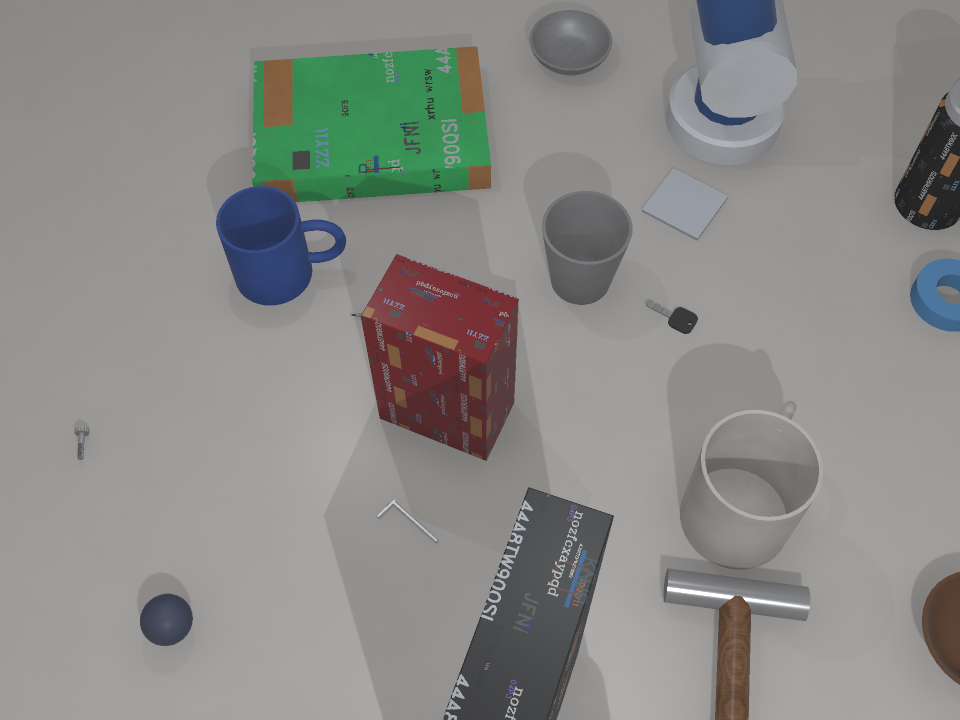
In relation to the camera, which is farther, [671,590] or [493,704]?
[671,590]

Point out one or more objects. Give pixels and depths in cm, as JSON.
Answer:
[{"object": "hammer", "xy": [735, 624], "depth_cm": 86.9}, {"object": "book", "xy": [370, 124], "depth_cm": 110.5}]

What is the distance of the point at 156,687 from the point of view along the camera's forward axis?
34.39 inches

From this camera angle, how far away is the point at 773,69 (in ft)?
3.33

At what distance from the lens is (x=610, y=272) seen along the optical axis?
0.99 m

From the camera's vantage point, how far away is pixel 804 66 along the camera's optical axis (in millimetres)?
1186

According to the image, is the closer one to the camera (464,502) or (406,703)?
(406,703)

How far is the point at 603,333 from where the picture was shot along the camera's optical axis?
1.03m

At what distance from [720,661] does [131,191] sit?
0.70 meters

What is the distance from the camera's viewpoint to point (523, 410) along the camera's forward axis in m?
0.99

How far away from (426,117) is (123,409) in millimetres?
401

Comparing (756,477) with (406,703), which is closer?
(406,703)

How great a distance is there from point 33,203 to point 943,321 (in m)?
0.86

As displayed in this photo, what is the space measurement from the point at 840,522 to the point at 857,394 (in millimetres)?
124

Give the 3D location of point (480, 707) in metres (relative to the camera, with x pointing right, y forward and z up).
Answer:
(0.000, 0.580, -0.178)

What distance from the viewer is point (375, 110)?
1.11 metres

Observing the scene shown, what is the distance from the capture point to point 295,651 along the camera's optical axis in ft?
2.91

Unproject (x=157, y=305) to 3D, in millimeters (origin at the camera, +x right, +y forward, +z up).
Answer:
(-298, 1045, 50)
